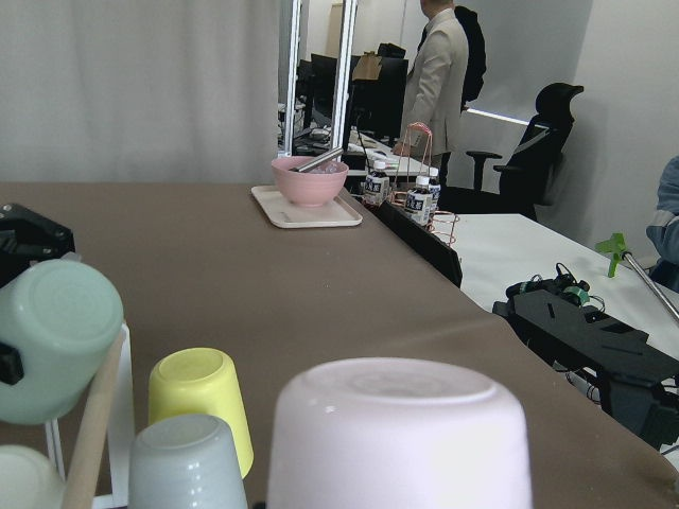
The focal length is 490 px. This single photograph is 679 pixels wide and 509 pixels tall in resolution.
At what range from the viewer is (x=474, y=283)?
115.0 centimetres

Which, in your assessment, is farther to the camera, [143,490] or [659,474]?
[659,474]

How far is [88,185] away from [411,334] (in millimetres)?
970

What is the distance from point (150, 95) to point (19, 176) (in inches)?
20.94

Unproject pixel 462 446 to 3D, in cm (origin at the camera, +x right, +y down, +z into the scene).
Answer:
(2.4, 3.8, 9.7)

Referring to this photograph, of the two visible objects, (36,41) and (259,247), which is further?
(36,41)

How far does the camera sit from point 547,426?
558mm

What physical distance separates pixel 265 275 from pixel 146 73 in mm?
1243

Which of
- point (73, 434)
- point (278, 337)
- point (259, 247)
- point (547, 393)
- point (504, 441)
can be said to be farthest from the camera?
point (259, 247)

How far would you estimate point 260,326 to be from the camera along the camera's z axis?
2.309 feet

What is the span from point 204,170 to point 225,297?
126.5 cm

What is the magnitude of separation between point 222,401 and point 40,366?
109 millimetres

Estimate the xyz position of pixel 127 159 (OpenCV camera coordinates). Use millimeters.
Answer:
(-789, -346, 1818)

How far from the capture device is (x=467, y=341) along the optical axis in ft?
2.330

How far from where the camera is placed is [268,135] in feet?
6.430

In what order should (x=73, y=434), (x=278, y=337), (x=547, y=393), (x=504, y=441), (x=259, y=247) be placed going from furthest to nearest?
(x=259, y=247) > (x=278, y=337) > (x=547, y=393) > (x=73, y=434) > (x=504, y=441)

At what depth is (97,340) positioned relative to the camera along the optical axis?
11.35 inches

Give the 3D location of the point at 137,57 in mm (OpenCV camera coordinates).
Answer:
(-712, -684, 1715)

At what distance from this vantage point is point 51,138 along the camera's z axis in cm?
170.8

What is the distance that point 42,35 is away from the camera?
1.596 m

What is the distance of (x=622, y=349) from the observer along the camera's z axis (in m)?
0.689

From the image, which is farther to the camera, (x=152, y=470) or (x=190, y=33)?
(x=190, y=33)

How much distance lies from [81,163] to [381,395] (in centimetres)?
194.6
